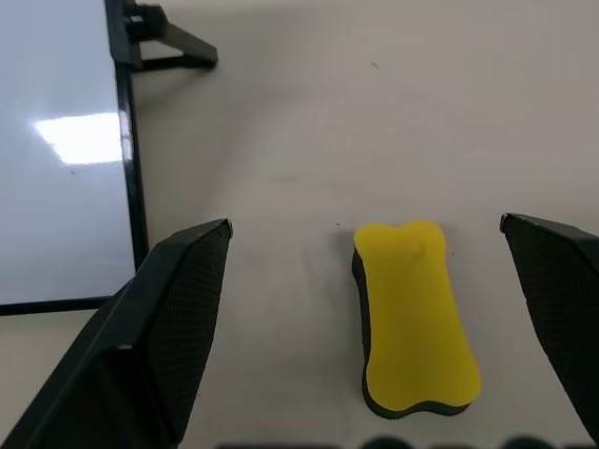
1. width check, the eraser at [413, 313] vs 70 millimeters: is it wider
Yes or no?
No
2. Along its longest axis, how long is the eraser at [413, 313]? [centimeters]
About 7.4 centimeters
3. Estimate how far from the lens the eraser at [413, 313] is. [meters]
About 0.165 meters
